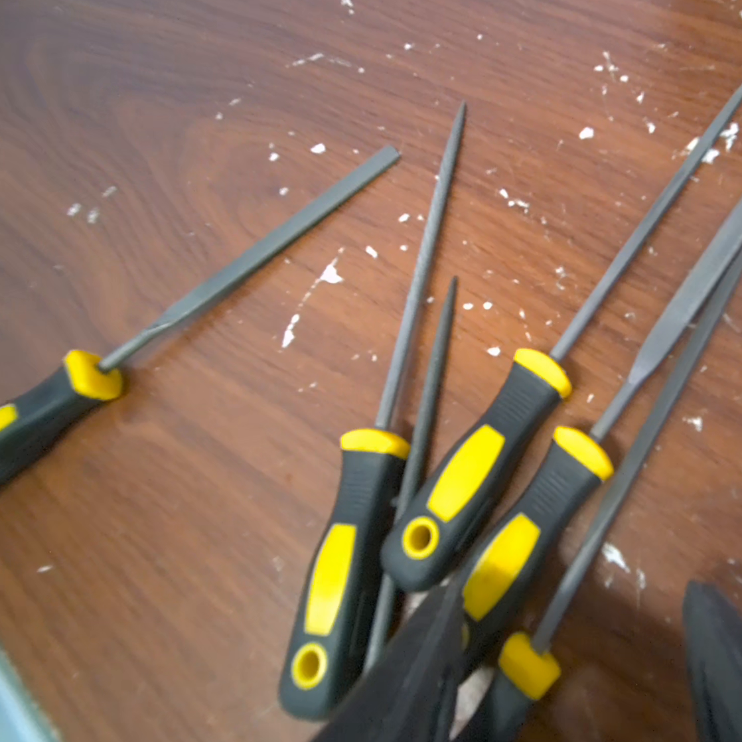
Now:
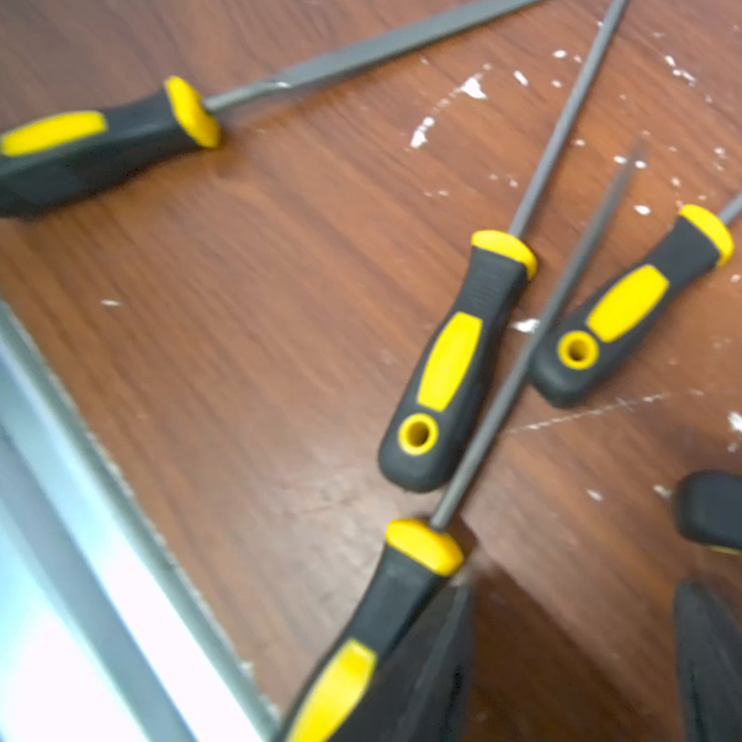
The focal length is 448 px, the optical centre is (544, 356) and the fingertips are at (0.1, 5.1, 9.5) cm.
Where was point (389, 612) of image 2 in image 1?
out of view
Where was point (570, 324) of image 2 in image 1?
[414, 512]
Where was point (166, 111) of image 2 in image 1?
[65, 384]
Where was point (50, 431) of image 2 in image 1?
[7, 705]
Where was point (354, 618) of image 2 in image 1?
out of view
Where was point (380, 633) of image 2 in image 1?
out of view
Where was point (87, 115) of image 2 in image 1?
[1, 410]
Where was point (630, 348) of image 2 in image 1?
[477, 517]
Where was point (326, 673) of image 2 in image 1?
out of view
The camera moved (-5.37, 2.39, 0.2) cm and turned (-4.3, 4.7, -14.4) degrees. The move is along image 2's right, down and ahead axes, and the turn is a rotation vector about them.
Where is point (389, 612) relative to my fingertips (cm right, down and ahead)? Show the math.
Same point in image 1: out of view, so can't triangulate
Estimated depth ≈ 9.4 cm
Right of the camera ≈ -3.3 cm
Down from the camera ≈ 5.0 cm
Offset = (right, down, depth) − fingertips = (-3.3, 5.0, 9.4) − (0.1, 5.1, 9.5) = (-3.4, -0.1, -0.1) cm
If I closed now, would that point be between the fingertips? maybe
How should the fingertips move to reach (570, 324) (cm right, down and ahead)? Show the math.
Same point in image 1: (414, 512)
Lens distortion: small
Without the rotation = (414, 512) rotated by (4.3, -4.7, 14.4) degrees = (345, 438)
Shift in x = 345 − 570 = -225 px
Pixels from centre = 345 − 544 = -199 px
Depth = (focal length × move right − pixels from centre × move ahead) ÷ shift = (448 × (-5.37) − (-199) × 0.2) ÷ (-225) = (-2405.76 − (-39.8)) ÷ (-225) = -2365.96 ÷ (-225) = 10.5 cm
Right of the camera = (x − centre x) × depth ÷ focal length = (570 − 544) × 10.5 ÷ 448 = 0.6 cm
Down from the camera = (y − centre y) × depth ÷ focal length = (324 − 356) × 10.5 ÷ 448 = -0.8 cm
Offset = (right, down, depth) − fingertips = (0.6, -0.8, 10.5) − (0.1, 5.1, 9.5) = (0.5, -5.9, 1.0) cm
If I closed now, would that point be between the fingertips? no
